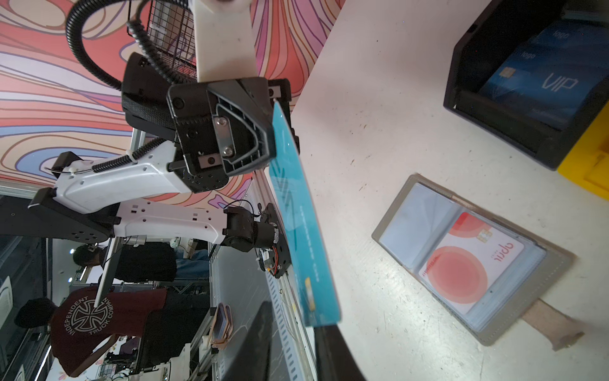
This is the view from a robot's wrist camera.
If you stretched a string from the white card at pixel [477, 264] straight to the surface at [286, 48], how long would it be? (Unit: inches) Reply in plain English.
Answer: Straight-line distance, the white card at pixel [477, 264] to the surface at [286, 48]: 25.0 in.
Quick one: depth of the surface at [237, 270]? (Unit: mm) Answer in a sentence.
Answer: The distance from the camera to the surface at [237, 270] is 738 mm.
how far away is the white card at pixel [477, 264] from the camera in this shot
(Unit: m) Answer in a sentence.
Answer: Measured from the camera, the white card at pixel [477, 264] is 0.215 m away.
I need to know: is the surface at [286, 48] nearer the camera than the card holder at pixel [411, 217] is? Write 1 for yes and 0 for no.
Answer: 0
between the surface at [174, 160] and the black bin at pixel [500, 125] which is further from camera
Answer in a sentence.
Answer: Measured from the camera, the farther of the surface at [174, 160] and the black bin at pixel [500, 125] is the surface at [174, 160].
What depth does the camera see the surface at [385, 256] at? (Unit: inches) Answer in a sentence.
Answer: From the viewpoint of this photo, the surface at [385, 256] is 12.2 in away.
